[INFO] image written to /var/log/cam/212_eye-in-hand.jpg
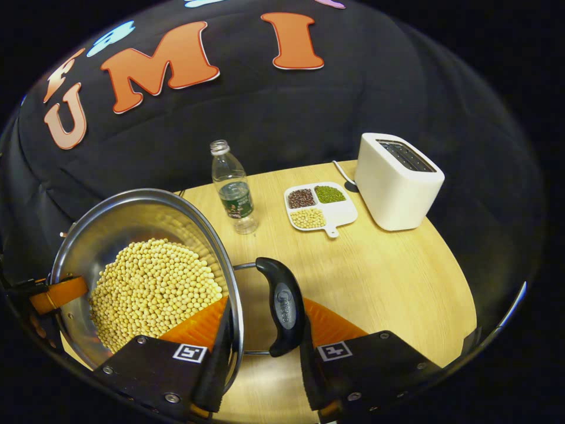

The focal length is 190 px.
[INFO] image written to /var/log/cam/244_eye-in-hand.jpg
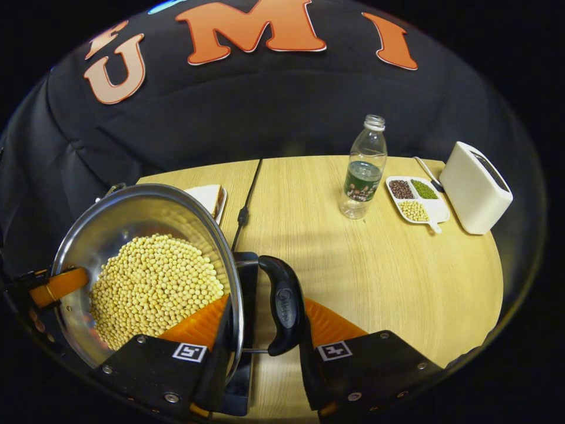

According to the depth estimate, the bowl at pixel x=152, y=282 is 15.6 cm from the camera.
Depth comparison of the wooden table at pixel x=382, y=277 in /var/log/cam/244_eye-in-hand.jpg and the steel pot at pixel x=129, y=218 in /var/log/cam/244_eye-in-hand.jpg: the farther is the wooden table.
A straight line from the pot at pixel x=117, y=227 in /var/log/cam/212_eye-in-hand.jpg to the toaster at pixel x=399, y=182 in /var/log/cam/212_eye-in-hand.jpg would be 40.6 cm long.
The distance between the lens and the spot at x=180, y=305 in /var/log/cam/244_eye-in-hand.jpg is 14.7 cm.
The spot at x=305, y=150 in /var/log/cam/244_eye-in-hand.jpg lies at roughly 54.8 cm from the camera.
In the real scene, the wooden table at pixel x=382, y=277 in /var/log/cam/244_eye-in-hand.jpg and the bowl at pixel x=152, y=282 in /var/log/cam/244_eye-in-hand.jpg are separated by 31.3 cm, point to point.
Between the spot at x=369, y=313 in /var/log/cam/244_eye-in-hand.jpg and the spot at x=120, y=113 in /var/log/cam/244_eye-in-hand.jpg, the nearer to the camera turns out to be the spot at x=369, y=313 in /var/log/cam/244_eye-in-hand.jpg.
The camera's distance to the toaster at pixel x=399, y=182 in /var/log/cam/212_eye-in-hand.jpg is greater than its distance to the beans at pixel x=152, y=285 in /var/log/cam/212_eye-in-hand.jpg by 11.5 cm.
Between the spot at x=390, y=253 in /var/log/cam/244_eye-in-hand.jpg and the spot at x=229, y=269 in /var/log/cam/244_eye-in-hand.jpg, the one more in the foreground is the spot at x=229, y=269 in /var/log/cam/244_eye-in-hand.jpg.
